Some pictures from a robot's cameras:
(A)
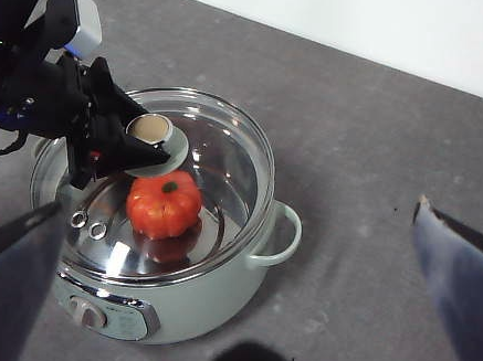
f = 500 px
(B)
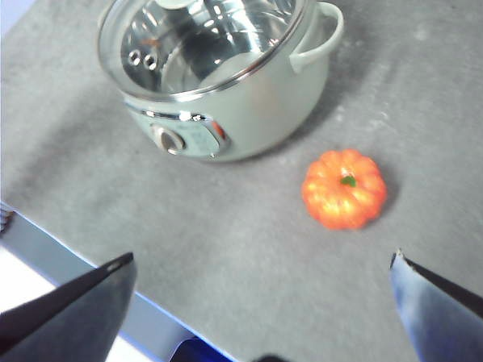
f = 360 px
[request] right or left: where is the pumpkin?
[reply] right
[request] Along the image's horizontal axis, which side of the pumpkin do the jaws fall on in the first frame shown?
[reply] right
